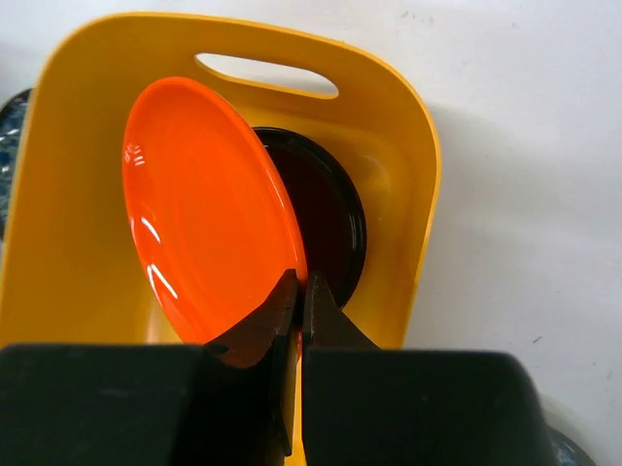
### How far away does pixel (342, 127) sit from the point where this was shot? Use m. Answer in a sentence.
In camera coordinates, pixel (342, 127) has a depth of 0.25 m.

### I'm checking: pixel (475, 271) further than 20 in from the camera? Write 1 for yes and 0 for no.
0

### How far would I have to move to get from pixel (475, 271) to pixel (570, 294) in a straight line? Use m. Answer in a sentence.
The real-world distance between pixel (475, 271) and pixel (570, 294) is approximately 0.06 m.

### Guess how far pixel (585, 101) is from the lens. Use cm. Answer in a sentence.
The camera is separated from pixel (585, 101) by 23 cm.

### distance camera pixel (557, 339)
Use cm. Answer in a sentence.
The estimated depth of pixel (557, 339) from the camera is 24 cm.

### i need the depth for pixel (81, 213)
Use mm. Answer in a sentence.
From the lens, pixel (81, 213) is about 237 mm away.

